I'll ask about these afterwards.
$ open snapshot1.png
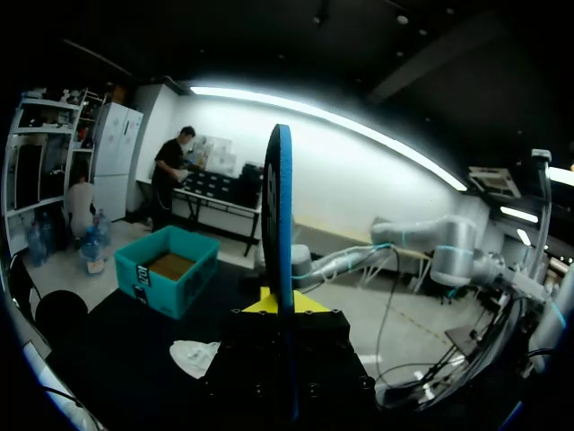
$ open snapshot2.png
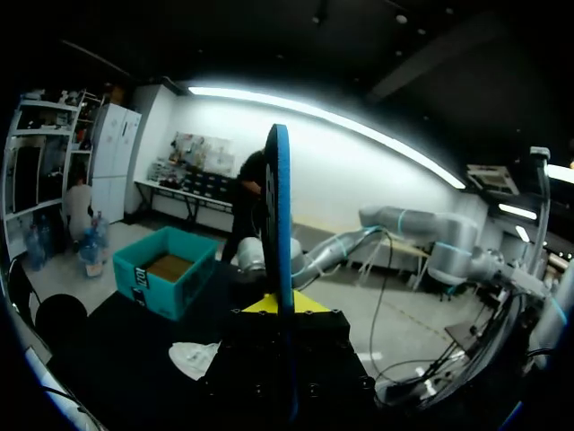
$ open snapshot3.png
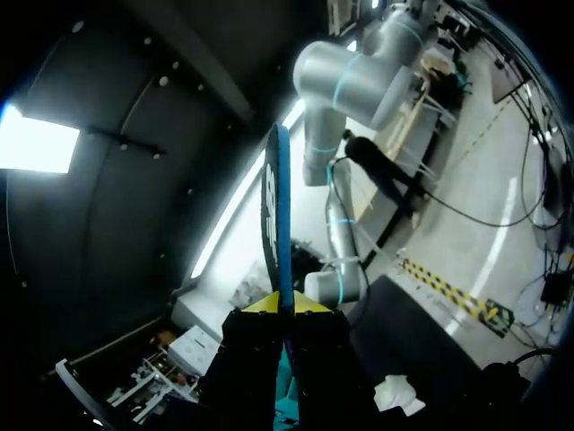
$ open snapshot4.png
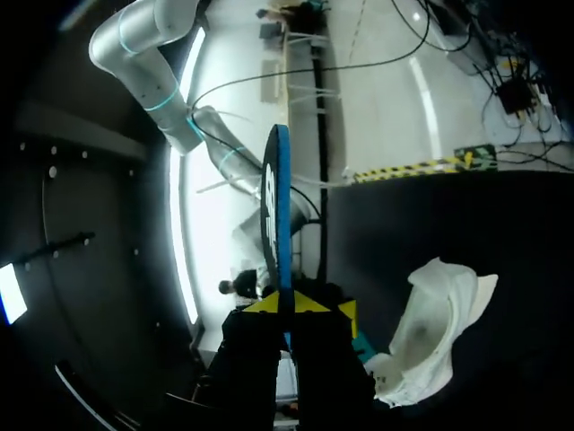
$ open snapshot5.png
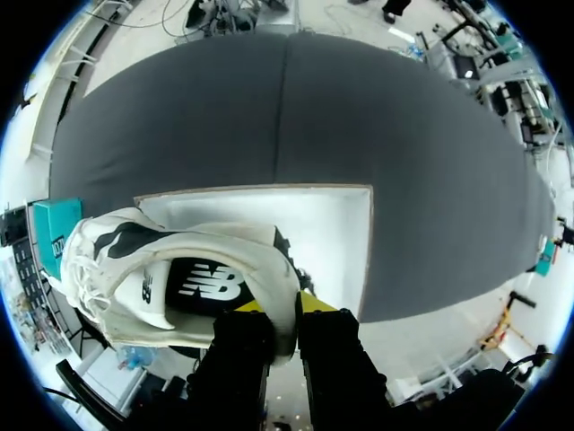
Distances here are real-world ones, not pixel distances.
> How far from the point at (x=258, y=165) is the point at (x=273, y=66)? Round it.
0.2 metres
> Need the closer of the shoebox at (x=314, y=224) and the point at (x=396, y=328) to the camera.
the shoebox at (x=314, y=224)
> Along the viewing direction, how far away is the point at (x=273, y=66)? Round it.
0.3 metres
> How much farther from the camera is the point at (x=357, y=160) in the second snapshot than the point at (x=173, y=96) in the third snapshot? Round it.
1.6 metres
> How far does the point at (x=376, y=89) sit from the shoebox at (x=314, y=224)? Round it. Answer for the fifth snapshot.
0.3 metres
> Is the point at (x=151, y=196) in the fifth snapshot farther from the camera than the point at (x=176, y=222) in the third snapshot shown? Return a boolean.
false
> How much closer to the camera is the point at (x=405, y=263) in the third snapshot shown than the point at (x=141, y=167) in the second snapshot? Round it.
0.6 metres
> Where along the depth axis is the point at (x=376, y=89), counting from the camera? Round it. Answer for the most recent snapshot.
0.3 metres
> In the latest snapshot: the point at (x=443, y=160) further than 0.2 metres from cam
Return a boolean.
true
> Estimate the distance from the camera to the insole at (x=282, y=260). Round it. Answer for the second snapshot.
0.1 metres
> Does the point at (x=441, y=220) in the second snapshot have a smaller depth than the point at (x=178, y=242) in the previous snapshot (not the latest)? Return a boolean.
true
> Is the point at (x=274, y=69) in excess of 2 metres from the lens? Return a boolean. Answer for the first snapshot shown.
true
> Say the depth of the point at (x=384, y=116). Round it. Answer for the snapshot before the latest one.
1.4 metres
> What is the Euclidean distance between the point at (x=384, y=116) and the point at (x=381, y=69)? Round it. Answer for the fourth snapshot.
0.5 metres
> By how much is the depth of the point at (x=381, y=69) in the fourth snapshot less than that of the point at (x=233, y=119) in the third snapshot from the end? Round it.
1.5 metres
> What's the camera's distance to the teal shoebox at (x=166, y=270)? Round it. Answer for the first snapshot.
0.7 metres
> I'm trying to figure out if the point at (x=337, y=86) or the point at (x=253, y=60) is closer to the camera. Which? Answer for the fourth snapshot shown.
the point at (x=337, y=86)
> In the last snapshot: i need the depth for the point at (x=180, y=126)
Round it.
0.3 metres
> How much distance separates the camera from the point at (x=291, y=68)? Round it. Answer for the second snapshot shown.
2.4 metres
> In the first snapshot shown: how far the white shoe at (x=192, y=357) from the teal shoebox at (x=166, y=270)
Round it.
0.5 metres
